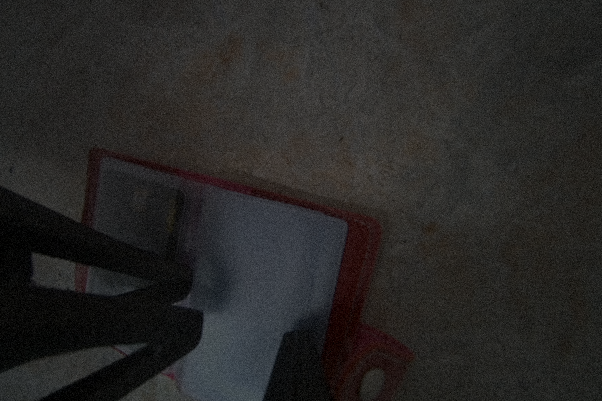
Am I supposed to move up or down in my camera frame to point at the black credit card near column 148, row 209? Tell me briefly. Up in the wrist-cam view.
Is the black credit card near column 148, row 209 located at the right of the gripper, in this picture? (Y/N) N
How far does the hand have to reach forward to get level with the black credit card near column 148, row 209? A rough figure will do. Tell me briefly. Looks like 52 mm.
